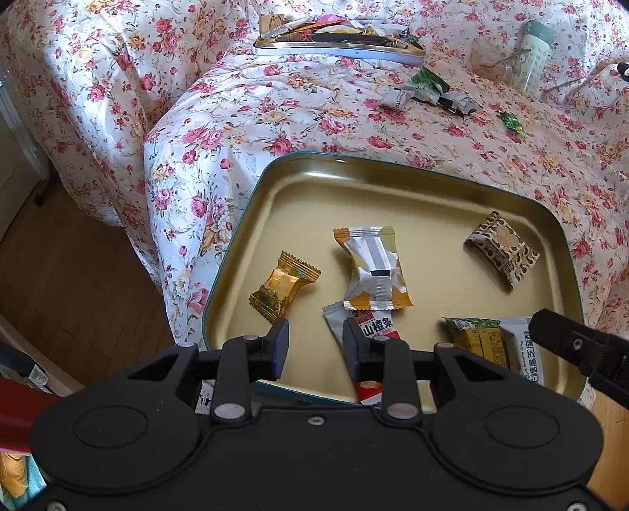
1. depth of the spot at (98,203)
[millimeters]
507 mm
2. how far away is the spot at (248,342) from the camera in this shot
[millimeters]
98 mm
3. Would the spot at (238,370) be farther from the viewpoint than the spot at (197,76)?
No
